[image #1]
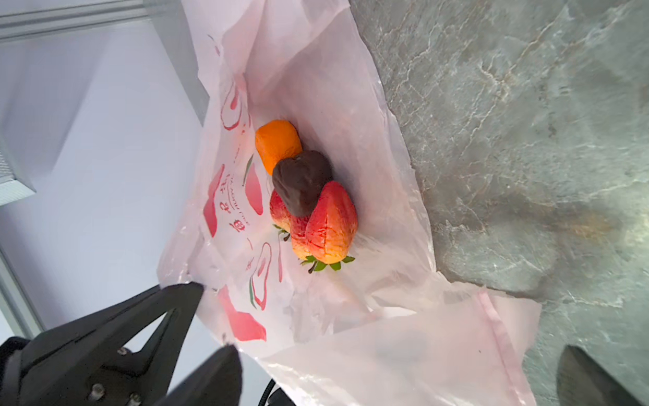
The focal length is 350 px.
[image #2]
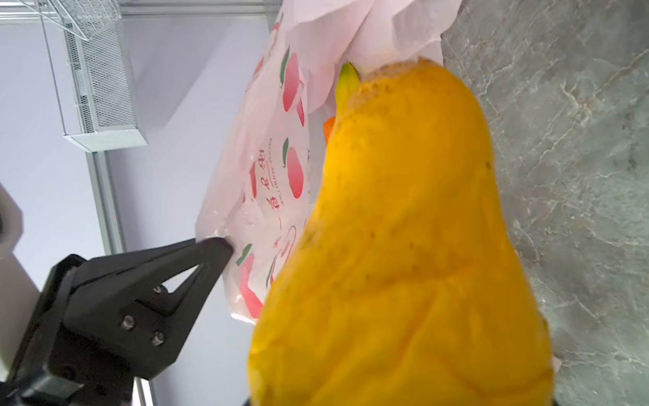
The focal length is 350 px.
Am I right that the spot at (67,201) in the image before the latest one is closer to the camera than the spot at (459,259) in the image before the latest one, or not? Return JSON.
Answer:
{"answer": false}
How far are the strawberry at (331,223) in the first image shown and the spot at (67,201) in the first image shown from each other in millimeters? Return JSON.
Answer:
{"answer_mm": 652}
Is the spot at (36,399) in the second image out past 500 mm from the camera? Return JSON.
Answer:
{"answer": false}
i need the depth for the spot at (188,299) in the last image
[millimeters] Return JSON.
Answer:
{"answer_mm": 252}
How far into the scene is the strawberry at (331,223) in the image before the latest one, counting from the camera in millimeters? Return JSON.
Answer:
{"answer_mm": 338}
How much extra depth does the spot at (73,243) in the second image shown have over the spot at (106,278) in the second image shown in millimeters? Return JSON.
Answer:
{"answer_mm": 565}
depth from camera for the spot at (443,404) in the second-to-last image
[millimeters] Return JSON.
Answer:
{"answer_mm": 158}
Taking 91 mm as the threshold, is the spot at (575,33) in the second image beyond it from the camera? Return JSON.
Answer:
{"answer": true}
